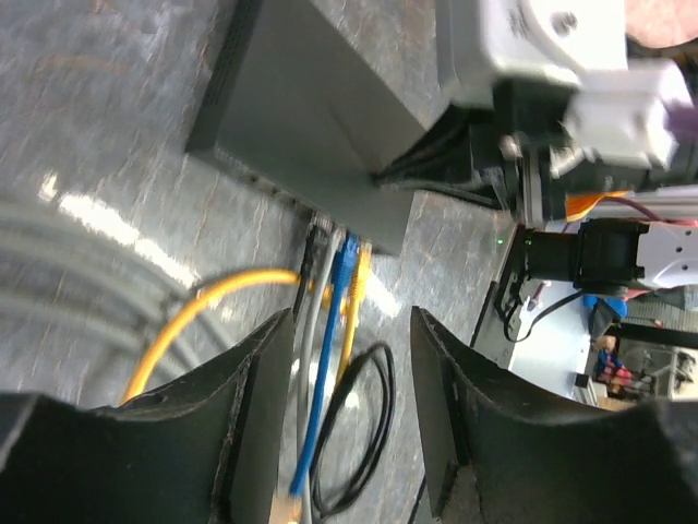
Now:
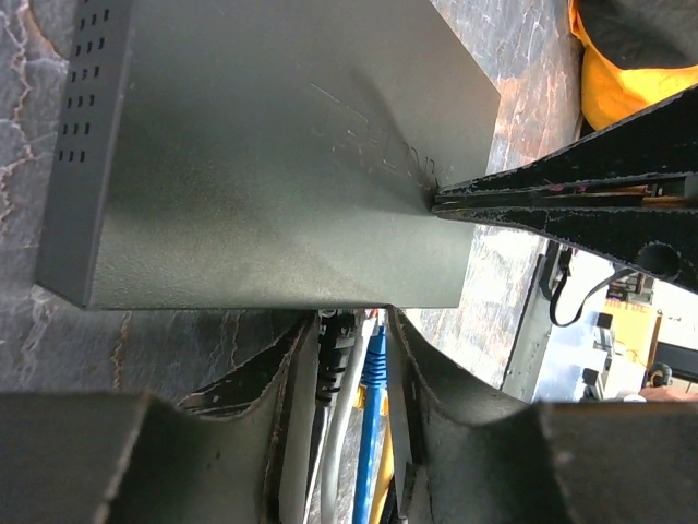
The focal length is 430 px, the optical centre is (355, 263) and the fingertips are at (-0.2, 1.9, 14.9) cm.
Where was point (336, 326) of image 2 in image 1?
[316, 230]
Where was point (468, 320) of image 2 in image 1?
[421, 299]
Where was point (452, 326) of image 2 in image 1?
[406, 295]
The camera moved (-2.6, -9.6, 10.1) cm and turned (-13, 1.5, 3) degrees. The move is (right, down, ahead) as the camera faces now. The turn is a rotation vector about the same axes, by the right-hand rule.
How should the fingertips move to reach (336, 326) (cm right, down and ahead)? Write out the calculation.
Match in image 1: (316, 230)
Lens distortion: small
Corrected for the turn = (316, 230) rotated by (13, -1.5, -3) degrees = (298, 131)
Disparity in y = 131 - 326 = -195 px
Pixels from centre = 131 - 263 = -132 px
Depth = (focal length × move down - pixels from centre × move ahead) / disparity = (430 × (-9.6) - (-132) × 10.1) / (-195) = (-4128 - (-1333.2)) / (-195) = -2794.8 / (-195) = 14.3 cm
Right of the camera = (x - centre x) × depth / focal length = (336 - 355) × 14.3 / 430 = -0.6 cm
Down from the camera = (y - centre y) × depth / focal length = (326 - 263) × 14.3 / 430 = 2.1 cm
From the fingertips = (right, down, depth) - fingertips = (-0.6, 2.1, 14.3) - (-0.2, 1.9, 14.9) = (-0.4, 0.2, -0.6) cm
Is that point where the fingertips would close? yes
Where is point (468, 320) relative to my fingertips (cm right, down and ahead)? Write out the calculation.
Match in image 1: (421, 299)
Lens distortion: small
Corrected for the turn = (421, 299) rotated by (13, -1.5, -3) degrees = (409, 198)
Disparity in y = 198 - 320 = -122 px
Pixels from centre = 198 - 263 = -65 px
Depth = (focal length × move down - pixels from centre × move ahead) / disparity = (430 × (-9.6) - (-65) × 10.1) / (-122) = (-4128 - (-656.5)) / (-122) = -3471.5 / (-122) = 28.5 cm
Right of the camera = (x - centre x) × depth / focal length = (468 - 355) × 28.5 / 430 = 7.5 cm
Down from the camera = (y - centre y) × depth / focal length = (320 - 263) × 28.5 / 430 = 3.8 cm
From the fingertips = (right, down, depth) - fingertips = (7.5, 3.8, 28.5) - (-0.2, 1.9, 14.9) = (7.7, 1.9, 13.6) cm
Is that point where the fingertips would close? no
